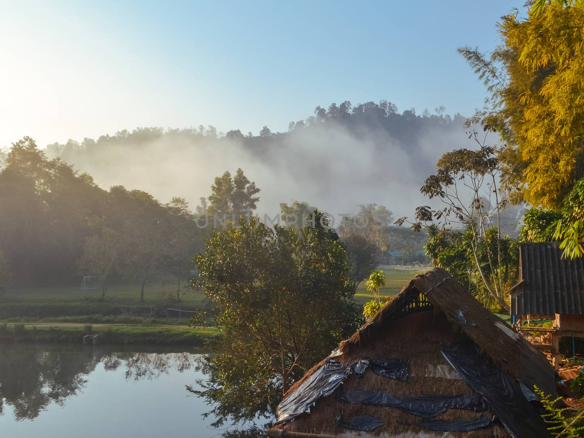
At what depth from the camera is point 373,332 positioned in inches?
288

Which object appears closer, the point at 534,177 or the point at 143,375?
the point at 534,177

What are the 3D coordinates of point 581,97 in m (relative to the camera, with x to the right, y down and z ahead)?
(4.54, -1.91, 7.74)

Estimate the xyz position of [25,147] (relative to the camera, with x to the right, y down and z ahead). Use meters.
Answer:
(-23.62, -6.33, 43.43)

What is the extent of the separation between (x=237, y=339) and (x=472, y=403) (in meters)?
7.06

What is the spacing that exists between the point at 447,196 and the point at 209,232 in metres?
24.5

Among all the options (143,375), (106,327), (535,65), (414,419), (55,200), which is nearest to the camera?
(414,419)

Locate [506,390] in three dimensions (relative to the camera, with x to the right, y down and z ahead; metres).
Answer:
(2.81, 2.25, 6.46)

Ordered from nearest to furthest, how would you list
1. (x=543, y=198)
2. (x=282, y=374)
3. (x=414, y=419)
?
(x=414, y=419)
(x=282, y=374)
(x=543, y=198)

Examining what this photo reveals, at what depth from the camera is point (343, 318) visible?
12.7 metres

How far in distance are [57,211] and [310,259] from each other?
36.1 m

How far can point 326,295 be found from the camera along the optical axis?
40.0 ft

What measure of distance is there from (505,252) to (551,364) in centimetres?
1075

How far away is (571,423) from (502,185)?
1844 centimetres

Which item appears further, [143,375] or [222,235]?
[143,375]

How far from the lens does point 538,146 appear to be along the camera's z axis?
1098cm

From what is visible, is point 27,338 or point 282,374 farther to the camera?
point 27,338

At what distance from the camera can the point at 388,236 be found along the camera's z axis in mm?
73230

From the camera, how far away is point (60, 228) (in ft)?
134

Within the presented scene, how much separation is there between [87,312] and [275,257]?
72.3 ft

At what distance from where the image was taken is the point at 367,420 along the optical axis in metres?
6.51

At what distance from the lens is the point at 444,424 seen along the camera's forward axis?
6236mm

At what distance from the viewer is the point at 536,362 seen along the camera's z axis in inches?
303
